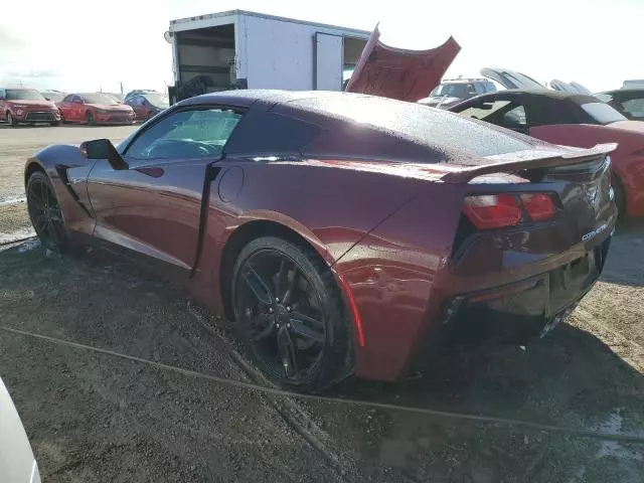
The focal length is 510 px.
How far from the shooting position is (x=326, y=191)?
210 centimetres

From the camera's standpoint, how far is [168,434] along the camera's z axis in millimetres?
2074

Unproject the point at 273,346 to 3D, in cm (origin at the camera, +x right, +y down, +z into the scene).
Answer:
(-24, 52, 253)

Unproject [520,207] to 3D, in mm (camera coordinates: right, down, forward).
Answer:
(725, -123, 1879)

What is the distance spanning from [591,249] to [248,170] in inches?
62.1

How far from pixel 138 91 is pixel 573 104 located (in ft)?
70.7

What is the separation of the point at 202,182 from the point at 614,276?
3.12 meters

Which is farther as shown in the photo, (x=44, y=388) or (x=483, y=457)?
(x=44, y=388)

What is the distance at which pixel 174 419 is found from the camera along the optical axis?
216 centimetres

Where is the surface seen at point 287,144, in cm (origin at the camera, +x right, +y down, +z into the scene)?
(-17, -47, 248)

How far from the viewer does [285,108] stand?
262 cm

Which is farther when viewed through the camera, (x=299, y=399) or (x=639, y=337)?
(x=639, y=337)

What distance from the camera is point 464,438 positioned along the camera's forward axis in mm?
2066

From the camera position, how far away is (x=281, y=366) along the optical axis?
8.04ft

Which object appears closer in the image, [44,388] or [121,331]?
[44,388]

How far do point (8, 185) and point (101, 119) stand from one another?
12957mm

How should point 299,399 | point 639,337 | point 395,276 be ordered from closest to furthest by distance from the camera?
1. point 395,276
2. point 299,399
3. point 639,337

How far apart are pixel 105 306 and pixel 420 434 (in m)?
2.12

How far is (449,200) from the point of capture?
1789mm

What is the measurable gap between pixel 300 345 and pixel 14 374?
1377 millimetres

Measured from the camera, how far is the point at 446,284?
179 cm

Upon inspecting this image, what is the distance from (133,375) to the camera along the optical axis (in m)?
2.47

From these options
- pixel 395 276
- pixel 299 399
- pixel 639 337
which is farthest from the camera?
pixel 639 337
